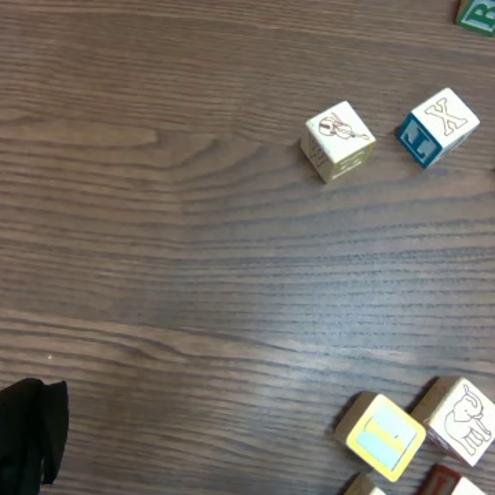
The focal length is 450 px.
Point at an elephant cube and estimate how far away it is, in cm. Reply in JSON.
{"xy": [464, 420], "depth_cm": 21.7}
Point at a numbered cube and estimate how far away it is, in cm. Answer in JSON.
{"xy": [442, 123], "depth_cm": 26.1}
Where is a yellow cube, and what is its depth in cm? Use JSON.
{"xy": [377, 431], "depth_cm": 21.4}
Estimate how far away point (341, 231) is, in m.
0.272
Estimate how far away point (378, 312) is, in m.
0.260
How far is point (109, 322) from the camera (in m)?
0.251
